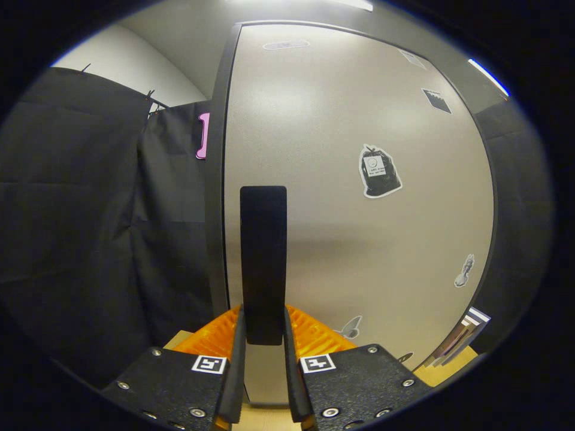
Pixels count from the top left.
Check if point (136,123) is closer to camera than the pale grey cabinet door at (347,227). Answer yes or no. No.
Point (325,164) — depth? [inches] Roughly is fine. Close to 6 in.
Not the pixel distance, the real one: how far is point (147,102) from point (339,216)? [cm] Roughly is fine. I'd say 137 cm.
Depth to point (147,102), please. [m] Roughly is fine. About 0.78 m from the camera.
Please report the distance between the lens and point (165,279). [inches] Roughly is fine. It's about 29 in away.
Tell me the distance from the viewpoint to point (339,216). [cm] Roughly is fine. Depth: 16 cm.
